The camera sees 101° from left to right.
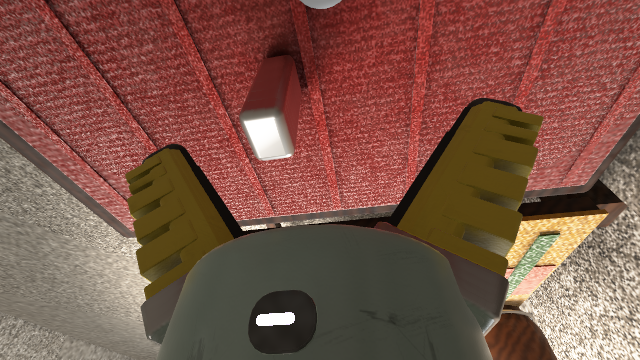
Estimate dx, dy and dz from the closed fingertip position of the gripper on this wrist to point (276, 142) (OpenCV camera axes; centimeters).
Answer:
(-5.5, -3.3, 20.8)

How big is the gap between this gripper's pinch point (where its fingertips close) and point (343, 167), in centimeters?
48.1

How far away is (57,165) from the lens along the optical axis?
596 millimetres

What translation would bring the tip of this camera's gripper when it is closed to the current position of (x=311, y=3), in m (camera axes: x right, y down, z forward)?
(-0.011, -0.201, 0.202)

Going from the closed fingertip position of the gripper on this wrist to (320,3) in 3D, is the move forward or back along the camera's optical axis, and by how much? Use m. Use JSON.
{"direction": "forward", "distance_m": 0.201}

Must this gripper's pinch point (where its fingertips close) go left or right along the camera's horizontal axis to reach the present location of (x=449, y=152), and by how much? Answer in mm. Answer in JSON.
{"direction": "right", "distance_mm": 39}

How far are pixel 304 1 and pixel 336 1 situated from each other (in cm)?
3.9

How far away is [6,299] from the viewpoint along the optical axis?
3.23m

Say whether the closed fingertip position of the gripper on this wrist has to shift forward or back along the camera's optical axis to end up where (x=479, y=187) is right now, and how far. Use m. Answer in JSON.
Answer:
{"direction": "back", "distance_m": 0.050}

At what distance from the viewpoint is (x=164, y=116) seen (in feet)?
1.66

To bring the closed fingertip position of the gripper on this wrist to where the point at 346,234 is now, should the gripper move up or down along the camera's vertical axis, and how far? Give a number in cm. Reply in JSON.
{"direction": "down", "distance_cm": 2.2}

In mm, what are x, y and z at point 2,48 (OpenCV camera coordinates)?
(-507, -210, 420)

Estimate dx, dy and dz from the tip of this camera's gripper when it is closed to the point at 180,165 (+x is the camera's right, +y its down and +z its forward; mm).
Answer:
(-54, 7, -18)

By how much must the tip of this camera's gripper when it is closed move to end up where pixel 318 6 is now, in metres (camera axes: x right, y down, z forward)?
(-0.003, -0.199, 0.204)

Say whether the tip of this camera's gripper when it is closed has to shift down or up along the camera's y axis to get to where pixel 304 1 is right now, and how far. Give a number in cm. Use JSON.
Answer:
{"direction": "up", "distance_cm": 20.3}

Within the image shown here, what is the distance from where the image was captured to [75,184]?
66.4 cm

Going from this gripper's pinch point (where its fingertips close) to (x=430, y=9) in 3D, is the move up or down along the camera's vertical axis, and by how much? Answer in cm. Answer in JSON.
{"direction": "up", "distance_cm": 23.0}

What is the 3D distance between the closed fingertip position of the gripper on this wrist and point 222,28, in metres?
0.38
